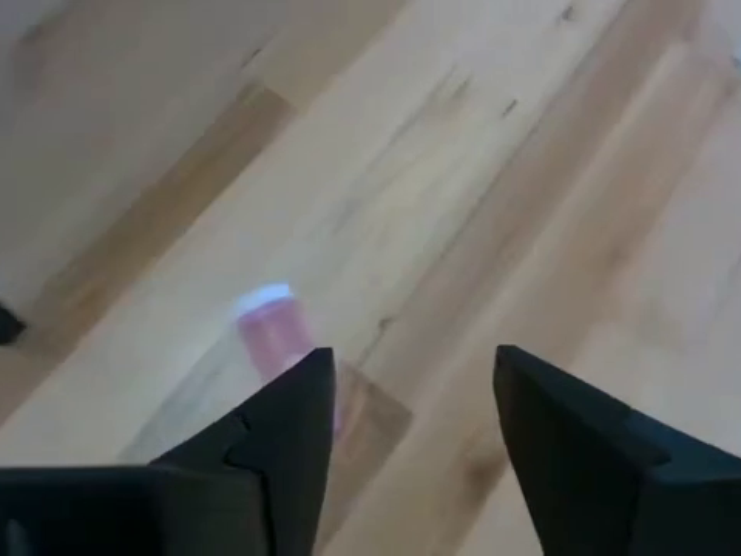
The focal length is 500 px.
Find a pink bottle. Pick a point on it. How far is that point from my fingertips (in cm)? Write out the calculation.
Where the fingertips would meet: pixel (414, 370), depth ≈ 11.0 cm
Pink bottle: pixel (274, 328), depth ≈ 21.6 cm
Ahead = object depth − fingertip depth = 21.6 − 11.0 = 10.6 cm
Right of the fingertips ≈ -5.1 cm
Down from the fingertips ≈ 0.1 cm
Straight-line distance = √(ahead² + right² + down²) = √(10.6² + (-5.1)² + 0.1²) = 11.8 cm
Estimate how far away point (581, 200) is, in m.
0.249
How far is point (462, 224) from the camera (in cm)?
23.9
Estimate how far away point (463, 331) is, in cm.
22.5
